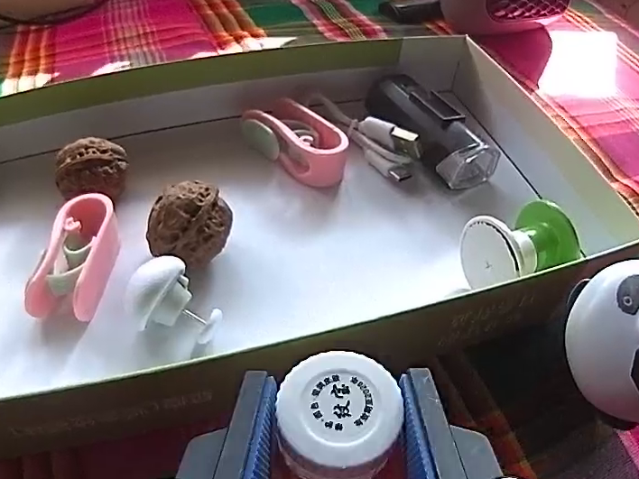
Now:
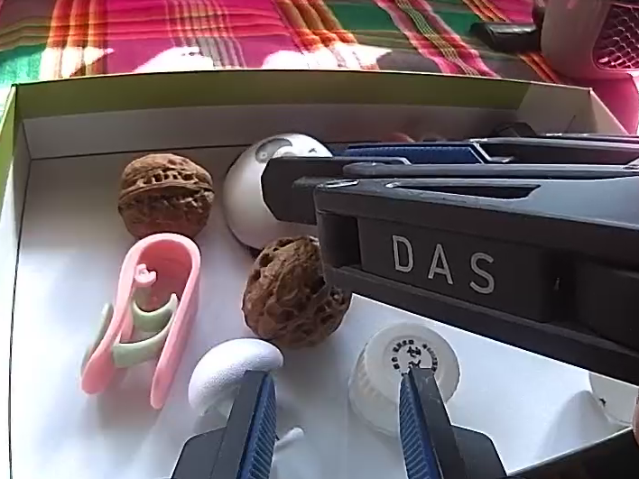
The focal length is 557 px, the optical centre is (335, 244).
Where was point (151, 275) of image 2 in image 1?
[76, 224]
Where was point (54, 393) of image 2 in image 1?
[8, 324]
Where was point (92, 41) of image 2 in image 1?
[43, 68]
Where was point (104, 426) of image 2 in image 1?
[45, 341]
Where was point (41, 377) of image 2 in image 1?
[1, 313]
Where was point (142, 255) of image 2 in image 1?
[68, 211]
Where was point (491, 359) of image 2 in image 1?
[369, 266]
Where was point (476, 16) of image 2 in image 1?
out of view
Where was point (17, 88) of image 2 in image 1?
out of view
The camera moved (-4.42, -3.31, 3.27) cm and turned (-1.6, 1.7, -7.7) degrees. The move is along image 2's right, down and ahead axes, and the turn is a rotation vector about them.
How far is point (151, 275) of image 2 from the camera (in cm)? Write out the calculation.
In image 1: (76, 224)
Lens distortion: too large to triangulate
Estimated depth ≈ 14.5 cm
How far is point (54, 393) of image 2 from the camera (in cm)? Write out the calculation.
In image 1: (8, 324)
Lens distortion: too large to triangulate
Estimated depth ≈ 13.3 cm
